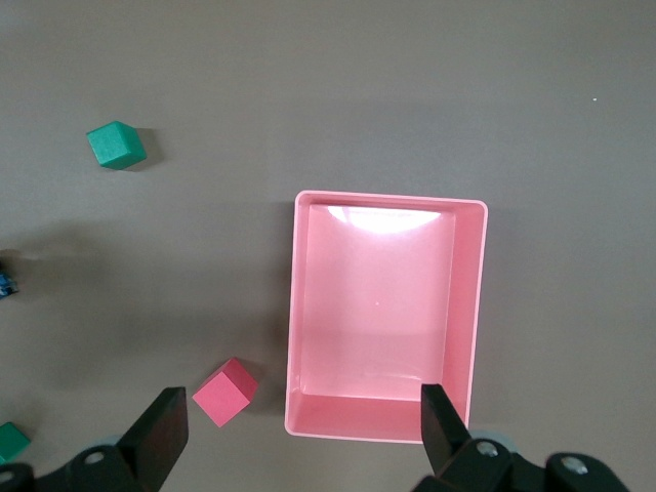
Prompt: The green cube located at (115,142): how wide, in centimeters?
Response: about 6.3 cm

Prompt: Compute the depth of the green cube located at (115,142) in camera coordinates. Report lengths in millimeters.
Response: about 543 mm

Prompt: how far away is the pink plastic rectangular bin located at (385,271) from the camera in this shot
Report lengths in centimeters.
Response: about 59.5 cm

